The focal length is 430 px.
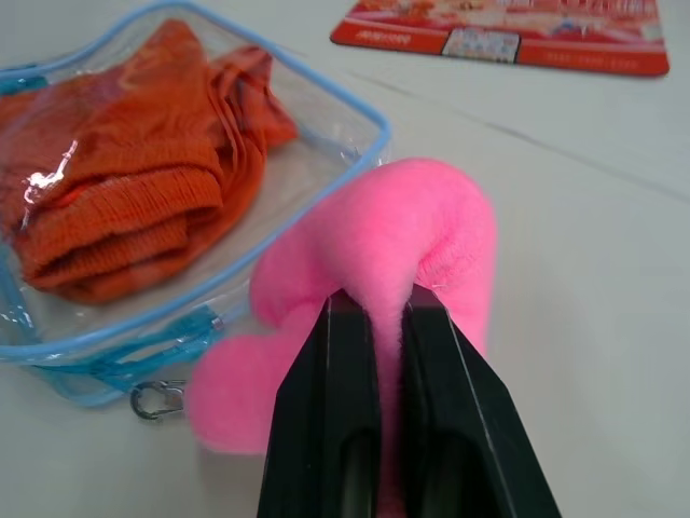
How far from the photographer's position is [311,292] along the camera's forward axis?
0.332 ft

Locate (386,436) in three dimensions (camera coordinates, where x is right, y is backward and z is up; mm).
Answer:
(7, -67, -28)

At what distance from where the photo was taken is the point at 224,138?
0.710ft

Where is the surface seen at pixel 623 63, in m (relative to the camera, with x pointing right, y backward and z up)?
(0.212, -0.314, 0.146)

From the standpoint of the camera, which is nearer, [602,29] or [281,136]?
[281,136]

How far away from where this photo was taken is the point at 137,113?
0.695ft

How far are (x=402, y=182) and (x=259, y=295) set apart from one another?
0.177 ft

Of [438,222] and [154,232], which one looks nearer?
[438,222]

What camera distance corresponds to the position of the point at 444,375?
0.063 metres

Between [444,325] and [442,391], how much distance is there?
0.042 feet

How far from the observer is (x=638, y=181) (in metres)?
0.234

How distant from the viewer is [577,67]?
316 mm

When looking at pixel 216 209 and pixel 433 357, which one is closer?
pixel 433 357

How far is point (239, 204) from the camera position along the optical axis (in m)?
0.219

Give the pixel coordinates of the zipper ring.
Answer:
(156, 399)

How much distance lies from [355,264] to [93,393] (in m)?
0.150

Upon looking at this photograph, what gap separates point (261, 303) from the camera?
0.121 m
